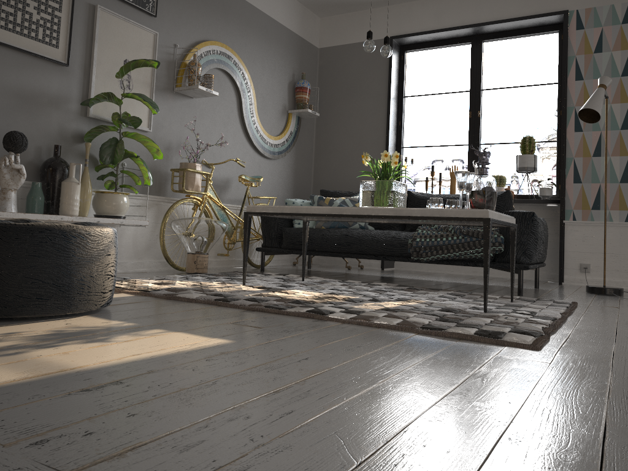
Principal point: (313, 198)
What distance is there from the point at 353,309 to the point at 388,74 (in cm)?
422

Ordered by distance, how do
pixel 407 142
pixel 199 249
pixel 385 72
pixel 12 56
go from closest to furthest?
pixel 12 56, pixel 199 249, pixel 385 72, pixel 407 142

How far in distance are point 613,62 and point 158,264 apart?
4.44 meters

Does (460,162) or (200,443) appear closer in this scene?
(200,443)

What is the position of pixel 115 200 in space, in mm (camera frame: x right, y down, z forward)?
(-1339, 16, 3663)

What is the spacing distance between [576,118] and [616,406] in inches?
177

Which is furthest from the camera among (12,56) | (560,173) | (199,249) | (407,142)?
(407,142)

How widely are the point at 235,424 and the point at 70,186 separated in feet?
9.17

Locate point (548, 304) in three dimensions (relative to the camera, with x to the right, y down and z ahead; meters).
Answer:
(1.34, 0.60, 3.09)

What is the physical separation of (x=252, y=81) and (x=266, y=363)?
14.4 feet

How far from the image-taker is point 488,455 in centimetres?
89

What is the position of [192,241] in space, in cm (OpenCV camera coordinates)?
(-91, 33, 406)

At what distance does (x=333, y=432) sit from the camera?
3.12 feet

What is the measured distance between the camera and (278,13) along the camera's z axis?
5.85 metres

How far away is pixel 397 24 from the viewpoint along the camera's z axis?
6132mm

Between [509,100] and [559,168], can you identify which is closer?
[559,168]

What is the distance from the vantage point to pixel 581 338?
2079 millimetres

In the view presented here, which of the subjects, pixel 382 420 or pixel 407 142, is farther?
pixel 407 142

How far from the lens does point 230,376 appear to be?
1287mm

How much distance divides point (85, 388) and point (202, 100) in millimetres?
3925

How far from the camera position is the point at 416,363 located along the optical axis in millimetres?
1524

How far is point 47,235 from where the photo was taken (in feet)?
6.23

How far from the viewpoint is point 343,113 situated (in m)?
6.38
